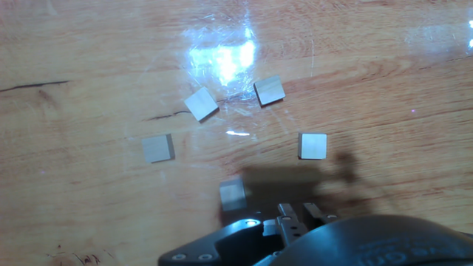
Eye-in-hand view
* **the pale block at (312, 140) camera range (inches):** 15.7
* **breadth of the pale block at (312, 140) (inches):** 1.3
